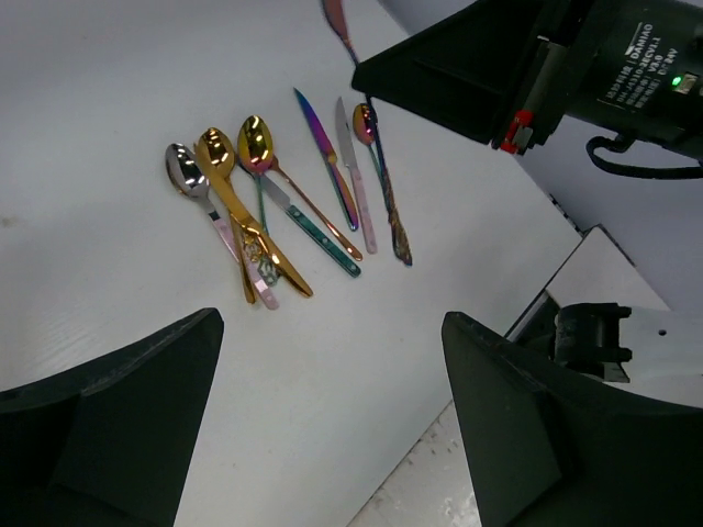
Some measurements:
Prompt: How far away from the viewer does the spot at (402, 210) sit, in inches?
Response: 22.6 inches

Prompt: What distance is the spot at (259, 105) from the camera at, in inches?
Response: 21.6 inches

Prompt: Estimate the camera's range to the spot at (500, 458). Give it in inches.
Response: 3.8 inches

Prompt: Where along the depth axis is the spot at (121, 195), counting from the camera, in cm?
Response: 45.1 centimetres

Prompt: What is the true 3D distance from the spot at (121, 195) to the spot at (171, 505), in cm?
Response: 41.5 centimetres

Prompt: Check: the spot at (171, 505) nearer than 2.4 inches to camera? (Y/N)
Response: N

